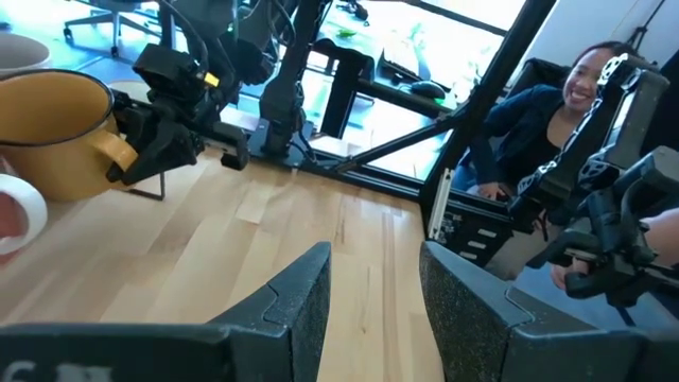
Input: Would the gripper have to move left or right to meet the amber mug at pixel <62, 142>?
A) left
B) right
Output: A
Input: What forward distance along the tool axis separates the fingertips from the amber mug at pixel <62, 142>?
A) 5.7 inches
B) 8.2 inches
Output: B
